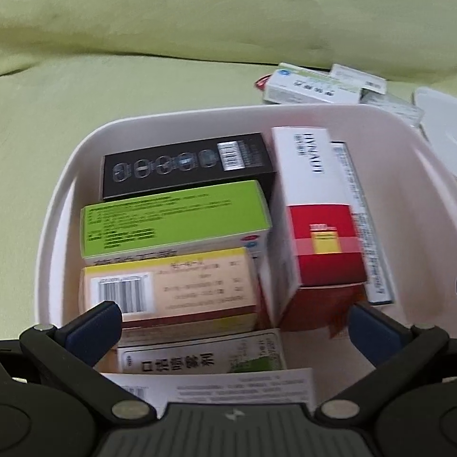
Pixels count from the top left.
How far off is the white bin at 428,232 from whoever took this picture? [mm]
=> about 257 millimetres
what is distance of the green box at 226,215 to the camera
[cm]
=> about 22.5 centimetres
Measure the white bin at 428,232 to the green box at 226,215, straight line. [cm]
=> about 16.2 centimetres
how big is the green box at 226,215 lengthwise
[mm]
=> about 121 millimetres
